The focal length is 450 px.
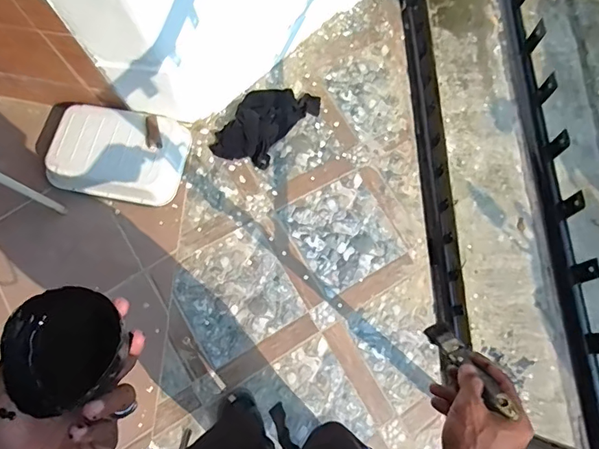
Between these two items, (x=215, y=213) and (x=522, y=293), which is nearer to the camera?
(x=215, y=213)

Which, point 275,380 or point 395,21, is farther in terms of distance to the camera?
point 395,21

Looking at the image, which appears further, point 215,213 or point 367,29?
point 367,29

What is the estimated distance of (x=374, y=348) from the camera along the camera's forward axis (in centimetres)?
136.5

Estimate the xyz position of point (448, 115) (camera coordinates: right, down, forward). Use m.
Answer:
(0.530, -0.389, 1.652)

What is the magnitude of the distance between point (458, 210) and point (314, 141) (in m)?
0.54

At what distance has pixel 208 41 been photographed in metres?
1.19

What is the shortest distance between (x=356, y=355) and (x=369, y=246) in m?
0.34

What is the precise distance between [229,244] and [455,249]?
0.73 m

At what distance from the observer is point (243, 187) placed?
4.603 feet

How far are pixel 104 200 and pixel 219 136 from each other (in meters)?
0.40

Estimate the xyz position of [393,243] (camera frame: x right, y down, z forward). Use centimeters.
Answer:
(30.1, 6.1, 147.3)

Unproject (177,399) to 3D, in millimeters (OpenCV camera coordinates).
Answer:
(-333, 478, 1216)

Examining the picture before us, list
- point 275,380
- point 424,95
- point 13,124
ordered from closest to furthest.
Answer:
point 275,380 → point 13,124 → point 424,95

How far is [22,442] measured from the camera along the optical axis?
325 mm

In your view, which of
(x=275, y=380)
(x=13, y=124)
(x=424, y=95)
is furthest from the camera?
(x=424, y=95)

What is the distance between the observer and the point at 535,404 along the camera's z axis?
55.87 inches

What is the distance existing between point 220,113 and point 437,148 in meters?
0.74

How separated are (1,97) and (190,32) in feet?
2.47

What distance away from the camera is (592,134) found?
169.0cm

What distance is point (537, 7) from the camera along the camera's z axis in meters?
1.83

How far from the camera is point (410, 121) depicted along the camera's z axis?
1.61m

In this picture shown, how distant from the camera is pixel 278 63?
5.031 feet
